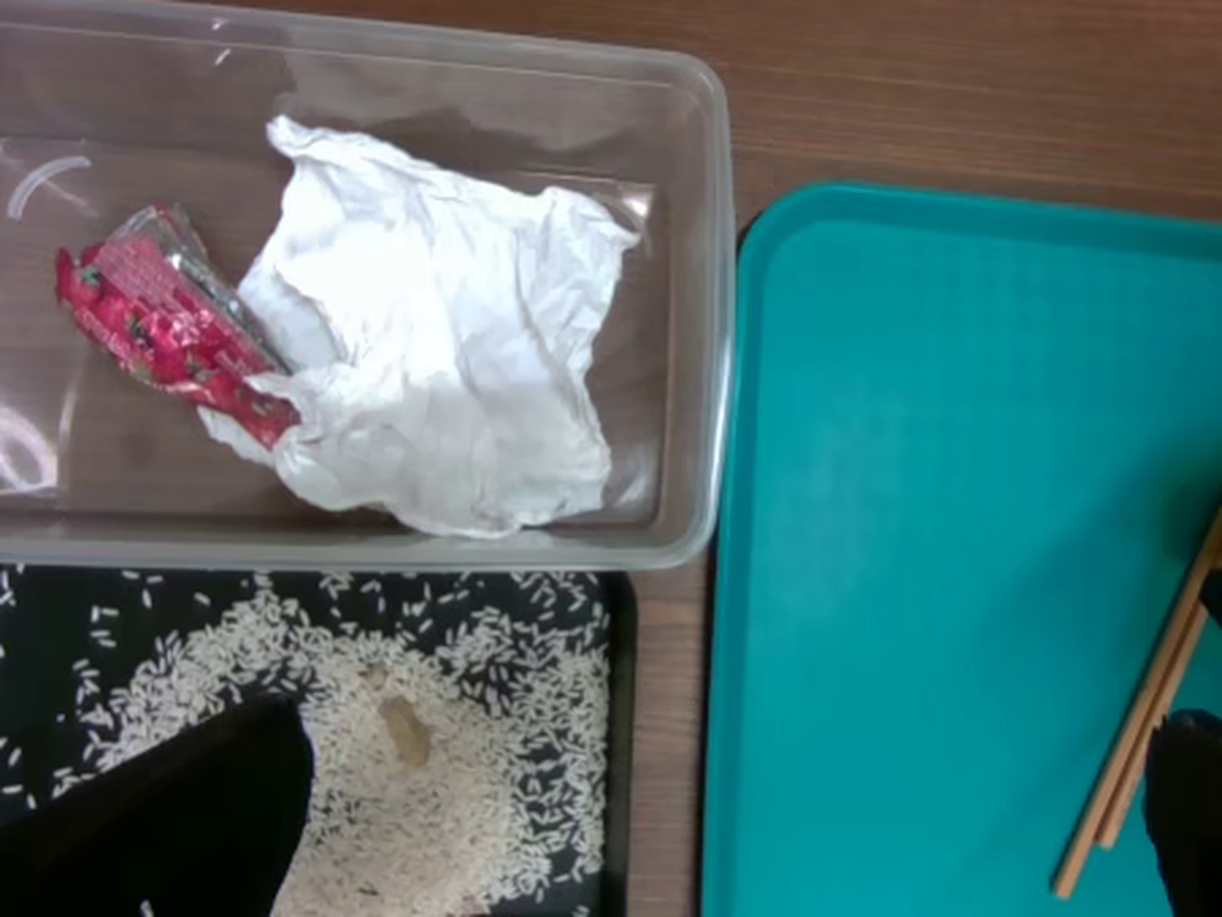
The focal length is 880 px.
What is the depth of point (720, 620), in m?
0.389
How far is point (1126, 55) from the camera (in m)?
0.459
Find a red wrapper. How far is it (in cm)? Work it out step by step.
Position in the image: (150, 304)
Endpoints: (129, 372), (237, 300)
Apparent size = sqrt((237 - 129)^2 + (372 - 300)^2) = 130 px
Real size: about 4.9 cm
Distance = focal length * real size / apparent size = 880 * 4.9 / 130 = 33.2 cm
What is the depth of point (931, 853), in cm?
39.7
